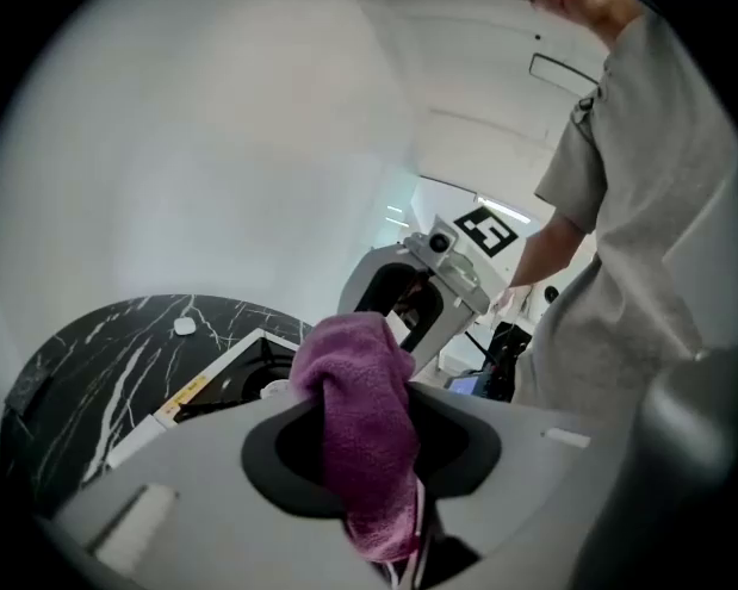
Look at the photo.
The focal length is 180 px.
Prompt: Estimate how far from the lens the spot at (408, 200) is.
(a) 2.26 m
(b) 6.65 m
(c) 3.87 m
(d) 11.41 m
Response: (a) 2.26 m

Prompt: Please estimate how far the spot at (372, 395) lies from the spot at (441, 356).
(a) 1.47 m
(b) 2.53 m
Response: (b) 2.53 m

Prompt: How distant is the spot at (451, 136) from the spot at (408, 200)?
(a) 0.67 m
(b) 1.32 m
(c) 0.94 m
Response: (b) 1.32 m

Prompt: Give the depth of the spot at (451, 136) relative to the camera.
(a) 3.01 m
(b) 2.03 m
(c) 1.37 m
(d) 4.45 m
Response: (b) 2.03 m

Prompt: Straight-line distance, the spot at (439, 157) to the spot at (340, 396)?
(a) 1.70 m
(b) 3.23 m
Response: (b) 3.23 m

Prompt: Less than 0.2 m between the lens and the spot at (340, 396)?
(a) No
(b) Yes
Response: (b) Yes

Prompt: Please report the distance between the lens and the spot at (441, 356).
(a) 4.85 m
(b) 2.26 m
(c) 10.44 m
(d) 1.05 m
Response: (b) 2.26 m

